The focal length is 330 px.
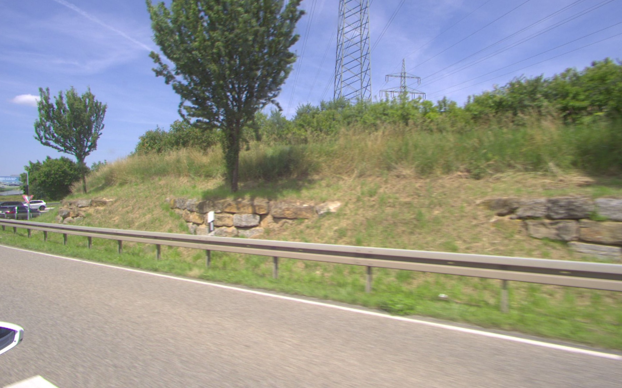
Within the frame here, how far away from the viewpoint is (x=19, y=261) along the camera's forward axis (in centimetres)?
878

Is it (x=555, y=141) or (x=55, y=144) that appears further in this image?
(x=55, y=144)

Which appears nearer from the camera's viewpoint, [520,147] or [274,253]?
[274,253]

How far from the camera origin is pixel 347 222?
8896mm

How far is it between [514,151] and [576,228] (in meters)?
3.42

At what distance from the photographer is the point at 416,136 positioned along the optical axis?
1123 cm

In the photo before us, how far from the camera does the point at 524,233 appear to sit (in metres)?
6.63

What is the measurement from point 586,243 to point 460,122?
6.16m

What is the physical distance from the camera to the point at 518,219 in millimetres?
6757

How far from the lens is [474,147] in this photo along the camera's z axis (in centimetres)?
972

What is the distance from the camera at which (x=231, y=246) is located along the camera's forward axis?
23.3ft

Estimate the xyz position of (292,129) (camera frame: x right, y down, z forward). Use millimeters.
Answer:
(-791, -2701, 14344)

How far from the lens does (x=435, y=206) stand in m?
8.47

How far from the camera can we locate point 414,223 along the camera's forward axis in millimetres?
8029

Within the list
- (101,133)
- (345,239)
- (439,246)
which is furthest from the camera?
(101,133)

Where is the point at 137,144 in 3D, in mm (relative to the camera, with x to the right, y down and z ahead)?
(-11348, -3141, 21794)

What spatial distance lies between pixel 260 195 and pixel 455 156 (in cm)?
609

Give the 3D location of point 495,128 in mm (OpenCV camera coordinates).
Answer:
(5537, -1903, 9827)

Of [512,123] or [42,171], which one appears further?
[42,171]

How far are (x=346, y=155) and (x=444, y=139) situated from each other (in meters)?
3.32

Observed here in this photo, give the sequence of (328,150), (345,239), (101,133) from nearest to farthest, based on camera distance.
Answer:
(345,239) → (328,150) → (101,133)

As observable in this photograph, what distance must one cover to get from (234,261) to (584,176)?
872cm

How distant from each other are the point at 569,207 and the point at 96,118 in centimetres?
2181
